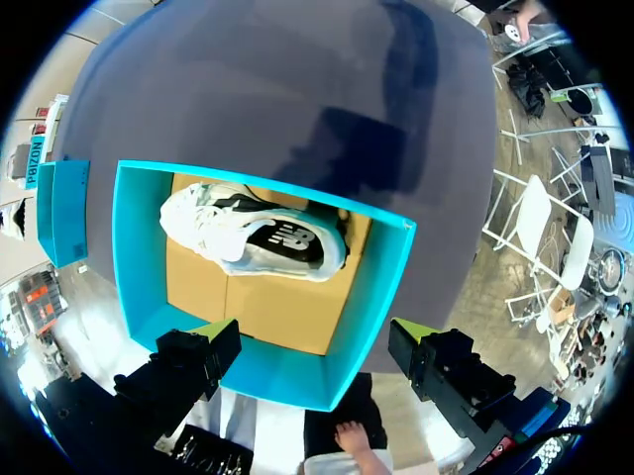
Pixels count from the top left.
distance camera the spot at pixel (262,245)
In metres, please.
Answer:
Depth: 0.285 m.
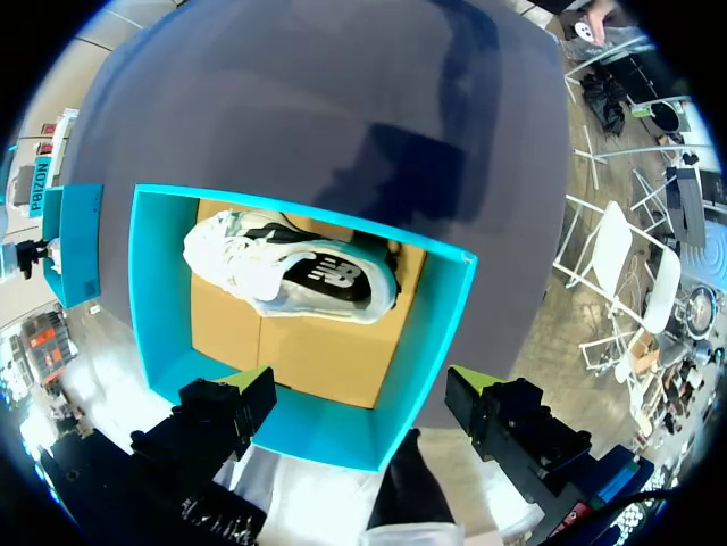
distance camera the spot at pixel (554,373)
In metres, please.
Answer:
Depth: 1.256 m.
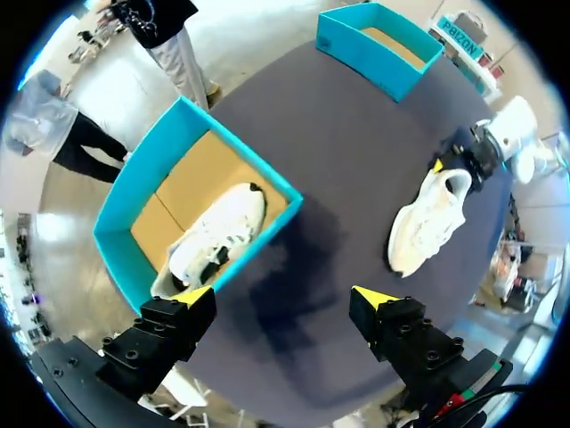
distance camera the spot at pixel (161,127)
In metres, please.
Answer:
Depth: 0.275 m.
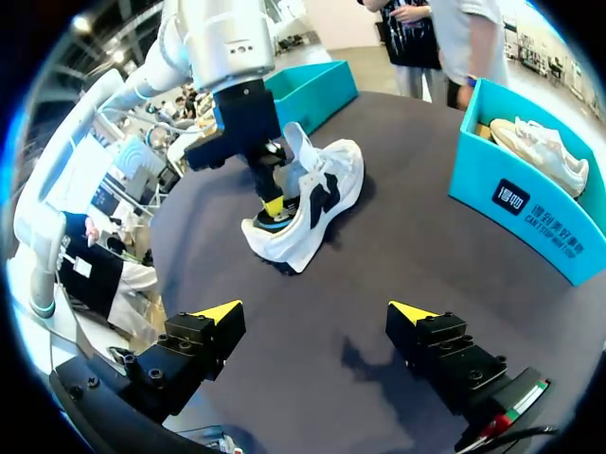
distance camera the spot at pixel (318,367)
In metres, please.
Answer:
Depth: 0.251 m.
